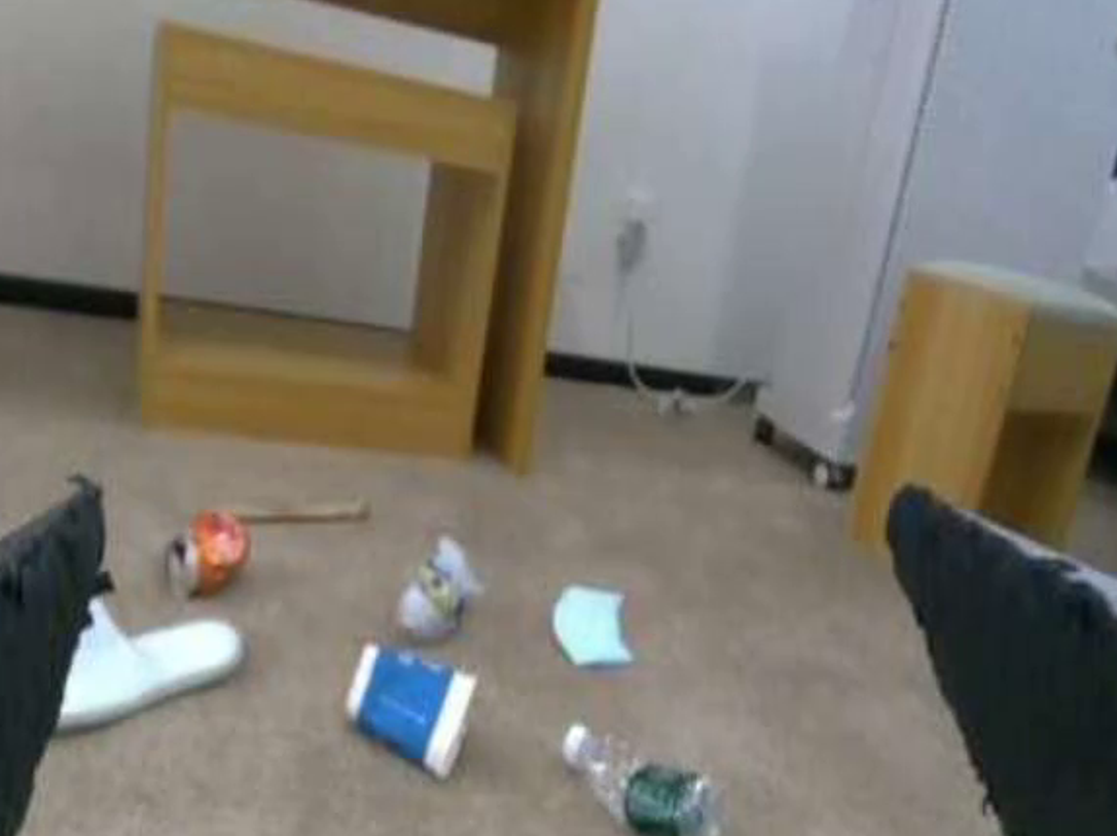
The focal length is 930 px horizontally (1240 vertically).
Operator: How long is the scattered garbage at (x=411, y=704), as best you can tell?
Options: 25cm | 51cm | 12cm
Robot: 12cm
